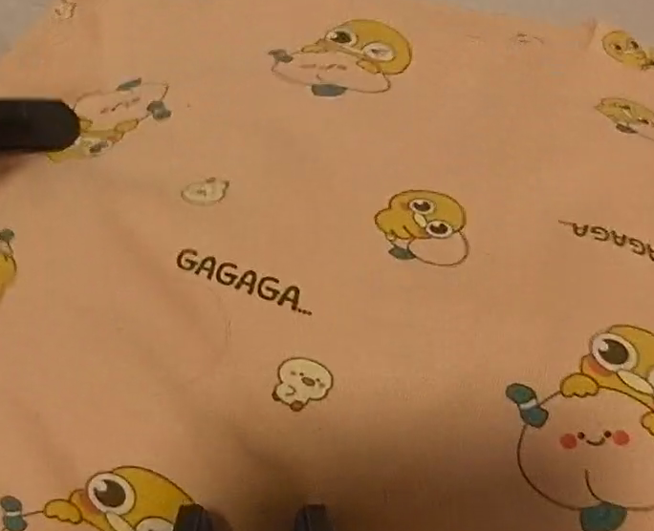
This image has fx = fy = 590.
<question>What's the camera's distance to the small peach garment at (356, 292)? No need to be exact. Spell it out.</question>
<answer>One hundred forty-six millimetres</answer>
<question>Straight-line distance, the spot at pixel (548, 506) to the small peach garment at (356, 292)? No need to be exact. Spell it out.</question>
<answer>Sixty-eight millimetres</answer>
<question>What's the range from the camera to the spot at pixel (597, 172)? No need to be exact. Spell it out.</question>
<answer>One hundred sixty-nine millimetres</answer>
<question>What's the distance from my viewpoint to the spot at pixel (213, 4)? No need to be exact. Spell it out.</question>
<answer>Two hundred thirty-three millimetres</answer>
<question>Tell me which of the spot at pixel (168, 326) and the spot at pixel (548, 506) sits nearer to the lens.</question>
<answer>The spot at pixel (548, 506)</answer>
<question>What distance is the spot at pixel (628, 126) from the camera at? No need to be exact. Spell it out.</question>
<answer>One hundred eighty-two millimetres</answer>
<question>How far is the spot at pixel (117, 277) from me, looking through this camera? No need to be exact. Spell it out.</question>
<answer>One hundred fifty-two millimetres</answer>
